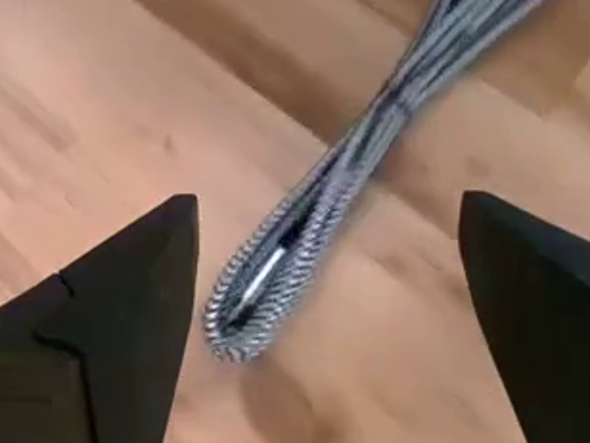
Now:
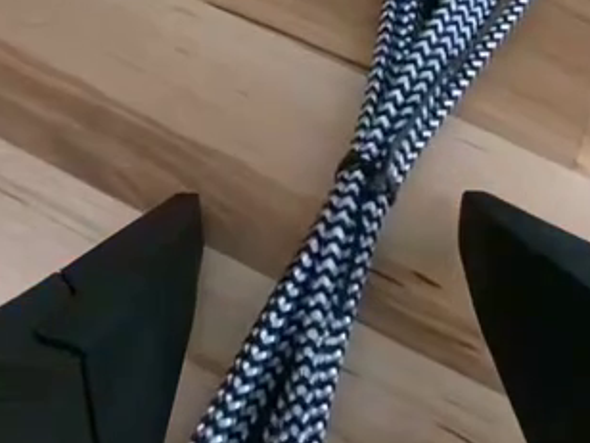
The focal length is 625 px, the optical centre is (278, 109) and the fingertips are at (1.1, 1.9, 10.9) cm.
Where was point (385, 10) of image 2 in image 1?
out of view
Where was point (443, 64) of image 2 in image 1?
[460, 34]
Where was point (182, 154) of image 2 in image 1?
[301, 74]
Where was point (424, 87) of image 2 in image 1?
[443, 47]
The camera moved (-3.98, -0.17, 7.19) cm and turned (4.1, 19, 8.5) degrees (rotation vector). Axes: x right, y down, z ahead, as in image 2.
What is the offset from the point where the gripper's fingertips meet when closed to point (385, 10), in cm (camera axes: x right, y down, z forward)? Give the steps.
In image 1: out of view, so can't triangulate
Depth ≈ 11.5 cm
Right of the camera = (x − centre x) × depth / focal length = (385 − 278) × 11.5 / 625 = 2.0 cm
Down from the camera = (y − centre y) × depth / focal length = (10 − 109) × 11.5 / 625 = -1.8 cm
Offset = (right, down, depth) − fingertips = (2.0, -1.8, 11.5) − (1.1, 1.9, 10.9) = (0.9, -3.7, 0.6) cm
Between the fingers? no
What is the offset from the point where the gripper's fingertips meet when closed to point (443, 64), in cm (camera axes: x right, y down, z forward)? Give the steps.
In image 1: (460, 34)
Lens distortion: small
Without the rotation = (460, 34) rotated by (-4.1, -19, -8.5) degrees = (239, 71)
Disparity in x = 239 − 443 = -204 px
Pixels from centre = 239 − 278 = -39 px
Depth = (focal length × move right − pixels from centre × move ahead) / disparity = (625 × (-3.98) − (-39) × 7.19) / (-204) = (-2487.5 − (-280.41)) / (-204) = -2207.09 / (-204) = 10.8 cm
Right of the camera = (x − centre x) × depth / focal length = (443 − 278) × 10.8 / 625 = 2.9 cm
Down from the camera = (y − centre y) × depth / focal length = (64 − 109) × 10.8 / 625 = -0.8 cm
Offset = (right, down, depth) − fingertips = (2.9, -0.8, 10.8) − (1.1, 1.9, 10.9) = (1.8, -2.7, -0.1) cm
Between the fingers? no
